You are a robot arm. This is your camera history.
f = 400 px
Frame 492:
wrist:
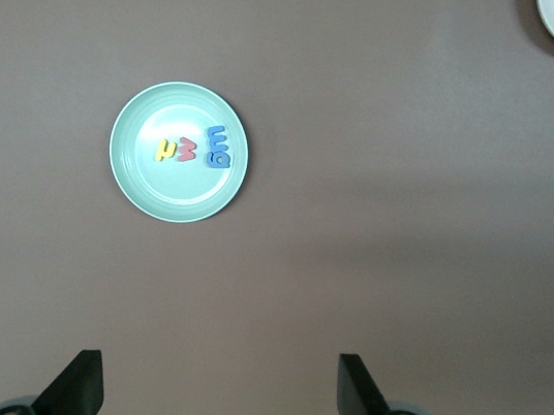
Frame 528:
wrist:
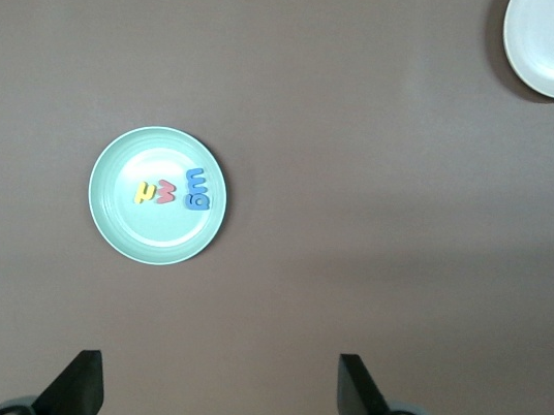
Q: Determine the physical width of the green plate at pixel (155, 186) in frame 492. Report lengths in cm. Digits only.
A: 20.0
